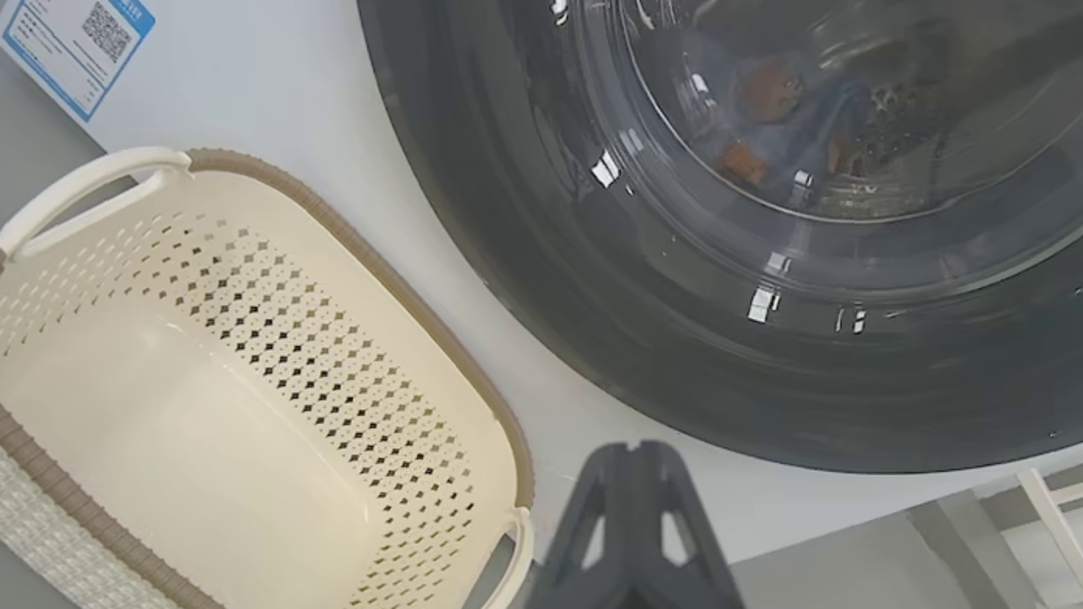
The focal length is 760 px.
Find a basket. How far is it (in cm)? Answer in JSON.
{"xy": [229, 441], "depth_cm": 48.4}
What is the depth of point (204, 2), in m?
0.397
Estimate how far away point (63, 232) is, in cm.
34.0
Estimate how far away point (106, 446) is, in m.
0.425
